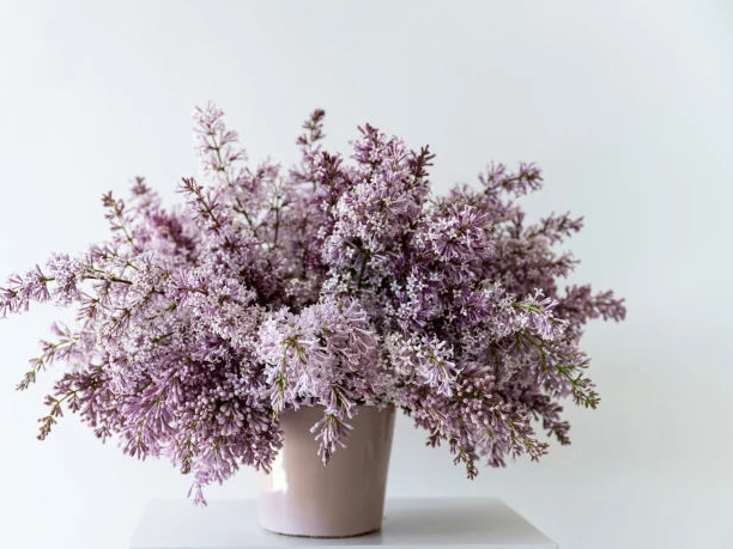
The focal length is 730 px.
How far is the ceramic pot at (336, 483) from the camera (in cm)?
74.5
